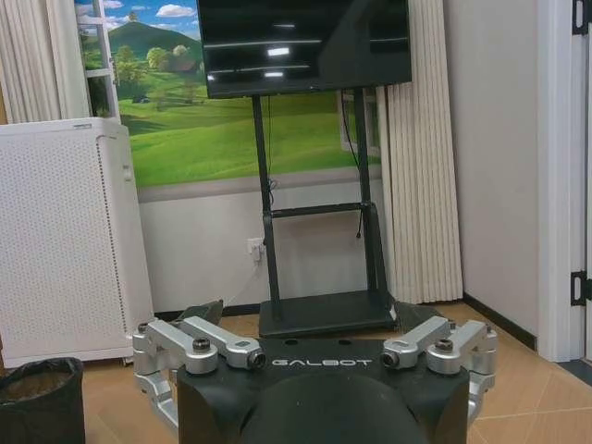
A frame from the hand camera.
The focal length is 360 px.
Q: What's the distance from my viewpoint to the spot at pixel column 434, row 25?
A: 1.77 metres
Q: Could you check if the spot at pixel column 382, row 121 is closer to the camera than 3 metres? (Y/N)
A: Y
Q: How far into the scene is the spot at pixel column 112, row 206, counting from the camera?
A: 1.49 metres
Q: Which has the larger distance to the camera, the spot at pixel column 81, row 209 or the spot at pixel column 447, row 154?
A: The spot at pixel column 447, row 154
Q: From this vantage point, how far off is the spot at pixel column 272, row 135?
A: 1.96 metres
